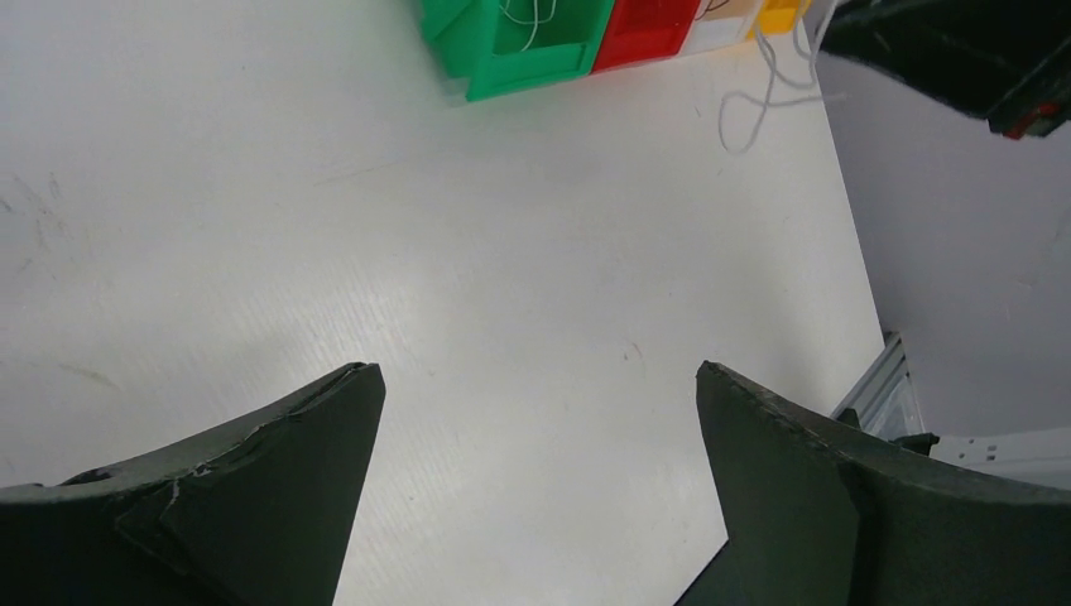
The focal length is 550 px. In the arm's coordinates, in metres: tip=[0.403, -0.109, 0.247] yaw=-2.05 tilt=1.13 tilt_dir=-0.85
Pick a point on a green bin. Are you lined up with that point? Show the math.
Green bin: pixel (478, 38)
Going straight down, the gripper lands at: (317, 377)
Gap right in the image ≈ 0.070 m
Gap up in the image ≈ 0.212 m
Image right, in the arm's axes = (cos(yaw), sin(yaw)) = (cos(-2.05), sin(-2.05)) = (-0.461, -0.887)
Image up, in the arm's axes = (-sin(yaw), cos(yaw)) = (0.887, -0.461)
Move = gap right × image right + gap up × image up = 0.070 × (-0.461, -0.887) + 0.212 × (0.887, -0.461) = (0.156, -0.160) m
Target = tip + move = (0.403, -0.109) + (0.156, -0.160) = (0.559, -0.269) m
Length of the move = √(0.156² + (-0.160)²) = 0.223 m
Lined up (within 0.02 m)? 0.223 ≥ 0.02, so no
